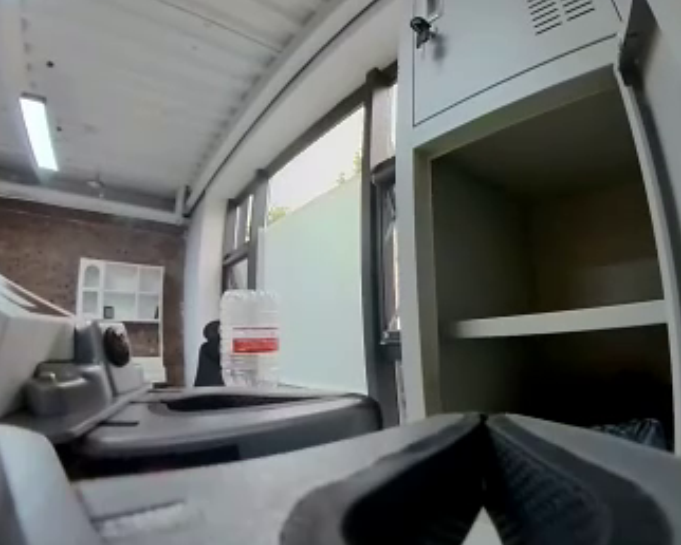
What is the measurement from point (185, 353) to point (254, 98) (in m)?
3.327

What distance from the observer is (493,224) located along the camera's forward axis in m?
0.493

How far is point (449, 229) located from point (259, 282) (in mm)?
2811

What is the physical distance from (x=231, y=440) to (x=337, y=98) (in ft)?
7.721

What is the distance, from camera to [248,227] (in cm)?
349.8

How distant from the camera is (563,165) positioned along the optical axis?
39.0cm

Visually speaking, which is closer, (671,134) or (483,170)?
(671,134)

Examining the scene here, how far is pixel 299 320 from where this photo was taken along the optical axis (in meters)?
2.389

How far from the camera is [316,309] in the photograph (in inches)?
86.73

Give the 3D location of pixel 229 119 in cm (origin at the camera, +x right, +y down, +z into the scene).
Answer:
(-109.4, -136.5, 293.7)

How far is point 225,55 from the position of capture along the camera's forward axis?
7.028 ft

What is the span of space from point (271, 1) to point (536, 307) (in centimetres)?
219.7

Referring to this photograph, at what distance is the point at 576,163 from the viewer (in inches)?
14.79

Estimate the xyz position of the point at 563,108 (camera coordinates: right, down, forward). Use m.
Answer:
(0.212, -0.172, 0.243)

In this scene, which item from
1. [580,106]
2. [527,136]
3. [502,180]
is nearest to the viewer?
[580,106]

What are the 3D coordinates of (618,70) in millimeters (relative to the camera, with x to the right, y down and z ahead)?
(206, -169, 159)

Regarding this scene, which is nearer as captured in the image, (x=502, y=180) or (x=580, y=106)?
(x=580, y=106)

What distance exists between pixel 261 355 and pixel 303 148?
1.768 m

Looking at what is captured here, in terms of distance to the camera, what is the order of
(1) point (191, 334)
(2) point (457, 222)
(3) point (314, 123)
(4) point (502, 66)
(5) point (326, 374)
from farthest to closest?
1. (1) point (191, 334)
2. (3) point (314, 123)
3. (5) point (326, 374)
4. (2) point (457, 222)
5. (4) point (502, 66)

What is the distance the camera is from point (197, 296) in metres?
3.791

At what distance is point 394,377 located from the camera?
58.85 inches

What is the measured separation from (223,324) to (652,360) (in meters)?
1.472
